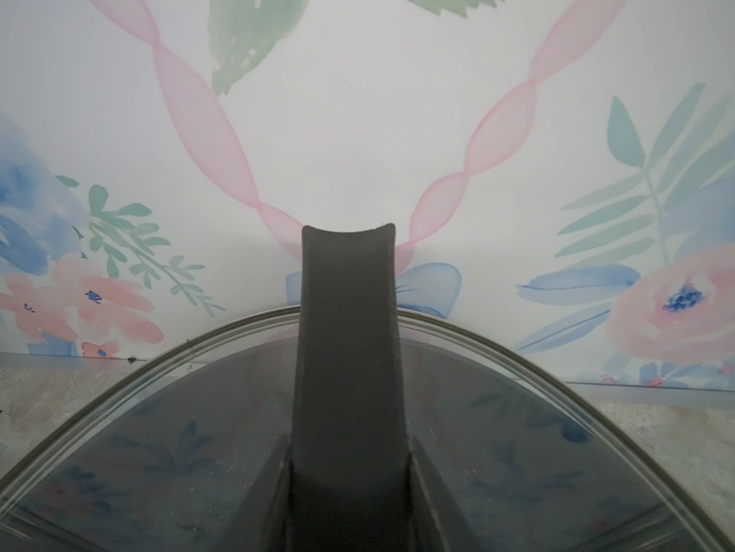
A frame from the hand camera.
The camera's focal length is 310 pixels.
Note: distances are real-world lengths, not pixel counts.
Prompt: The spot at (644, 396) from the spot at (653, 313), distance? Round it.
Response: About 3 in, straight-line.

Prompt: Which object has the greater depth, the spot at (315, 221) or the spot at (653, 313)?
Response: the spot at (653, 313)

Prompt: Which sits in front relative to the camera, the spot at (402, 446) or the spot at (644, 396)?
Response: The spot at (402, 446) sits closer.

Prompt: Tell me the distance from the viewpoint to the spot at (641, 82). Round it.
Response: I'd say 7 in.

